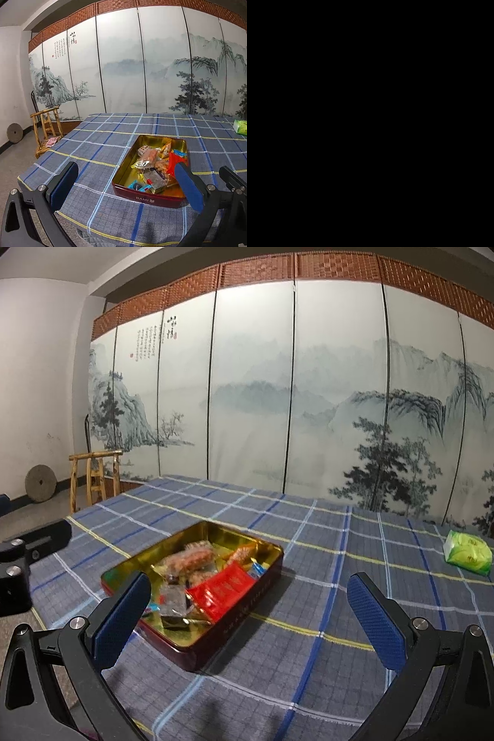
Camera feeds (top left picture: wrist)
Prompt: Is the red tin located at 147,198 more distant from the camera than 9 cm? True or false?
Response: true

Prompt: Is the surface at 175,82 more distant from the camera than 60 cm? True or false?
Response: true

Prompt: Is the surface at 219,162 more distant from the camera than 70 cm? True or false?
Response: false

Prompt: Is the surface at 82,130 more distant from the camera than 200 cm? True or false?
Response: false

